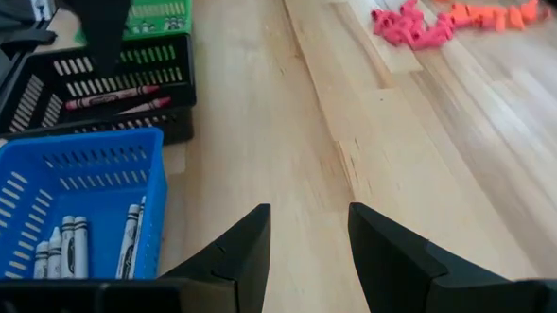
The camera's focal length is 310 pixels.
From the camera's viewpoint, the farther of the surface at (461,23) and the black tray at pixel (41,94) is the surface at (461,23).
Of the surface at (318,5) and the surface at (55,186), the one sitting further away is the surface at (318,5).
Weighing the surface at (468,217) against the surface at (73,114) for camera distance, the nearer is the surface at (468,217).
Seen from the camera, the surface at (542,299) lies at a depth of 3.5 centimeters.
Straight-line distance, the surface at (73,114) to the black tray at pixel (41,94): 3.2 centimeters.
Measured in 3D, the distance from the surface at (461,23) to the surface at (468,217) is 29.9 centimeters.
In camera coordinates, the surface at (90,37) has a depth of 21.9 centimeters.
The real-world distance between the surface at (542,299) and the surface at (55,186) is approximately 29.6 centimeters.
